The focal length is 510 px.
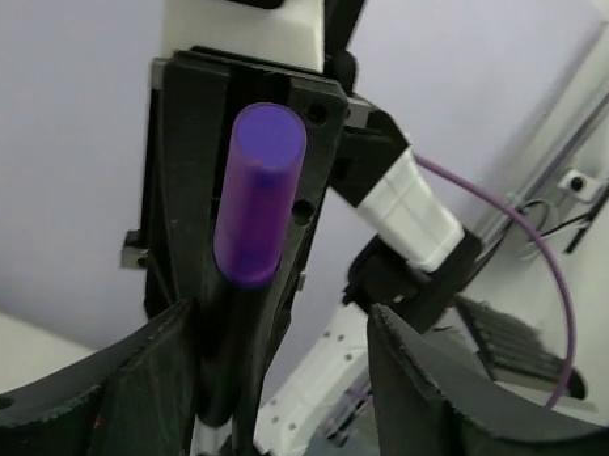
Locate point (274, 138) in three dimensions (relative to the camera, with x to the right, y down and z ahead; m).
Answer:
(-0.006, -0.017, 0.097)

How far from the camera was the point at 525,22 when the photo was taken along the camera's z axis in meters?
0.805

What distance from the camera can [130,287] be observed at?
2.642ft

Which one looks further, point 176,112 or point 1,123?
point 1,123

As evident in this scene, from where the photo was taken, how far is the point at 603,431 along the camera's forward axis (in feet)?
0.132

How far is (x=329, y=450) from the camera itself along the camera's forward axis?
91.7 cm

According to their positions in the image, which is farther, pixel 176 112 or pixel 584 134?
pixel 584 134

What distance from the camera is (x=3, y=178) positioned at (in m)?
0.715

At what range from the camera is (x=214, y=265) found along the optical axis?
0.391 ft

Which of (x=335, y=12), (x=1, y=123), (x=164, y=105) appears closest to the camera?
(x=164, y=105)

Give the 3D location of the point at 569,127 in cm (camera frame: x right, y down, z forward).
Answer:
(43.6, -16.5, 85.0)

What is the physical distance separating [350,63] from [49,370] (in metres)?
0.623

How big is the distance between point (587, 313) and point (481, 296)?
0.963 ft

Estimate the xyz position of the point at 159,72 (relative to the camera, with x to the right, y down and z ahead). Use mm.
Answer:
(-47, -50, 168)

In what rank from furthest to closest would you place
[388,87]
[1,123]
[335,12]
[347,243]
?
[347,243]
[388,87]
[1,123]
[335,12]

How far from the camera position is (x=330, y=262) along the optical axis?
2.803 feet

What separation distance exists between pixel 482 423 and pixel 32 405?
63 mm

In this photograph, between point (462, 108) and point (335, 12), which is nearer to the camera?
point (335, 12)

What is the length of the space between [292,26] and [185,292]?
103 mm

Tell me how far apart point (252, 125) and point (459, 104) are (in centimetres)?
79.6

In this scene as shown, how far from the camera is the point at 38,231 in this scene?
0.748m

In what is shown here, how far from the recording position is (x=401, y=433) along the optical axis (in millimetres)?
100

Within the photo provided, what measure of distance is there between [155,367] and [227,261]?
0.027 meters
